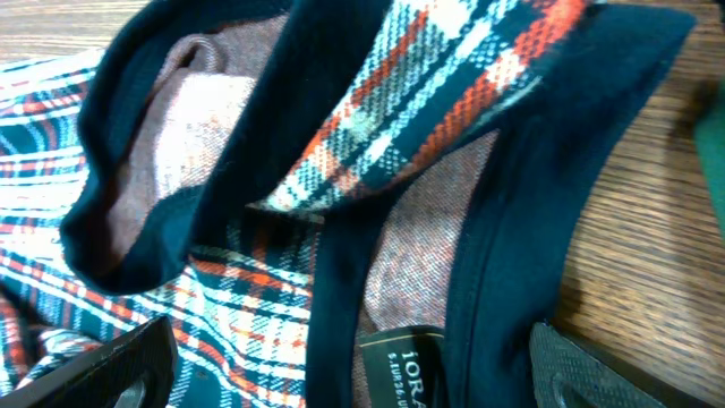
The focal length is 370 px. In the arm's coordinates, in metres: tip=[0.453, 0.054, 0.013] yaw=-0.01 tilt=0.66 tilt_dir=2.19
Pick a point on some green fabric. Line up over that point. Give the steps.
Green fabric: at (710, 126)
Where the gripper would land: (384, 322)
Error right in the picture ≈ 0.080 m
Error up in the picture ≈ 0.052 m
Picture right, in the arm's axes = (cos(yaw), sin(yaw)) = (cos(-0.01), sin(-0.01)) = (1.000, -0.010)
Picture up, in the arm's axes = (-sin(yaw), cos(yaw)) = (0.010, 1.000)
Move = error right × picture right + error up × picture up = 0.080 × (1.000, -0.010) + 0.052 × (0.010, 1.000) = (0.081, 0.051) m
Goal = tip + move = (0.453, 0.054) + (0.081, 0.051) = (0.534, 0.105) m
Distance to move = √(0.081² + 0.051²) = 0.096 m
Lined up before the move (within 0.02 m)? 0.096 ≥ 0.02, so no
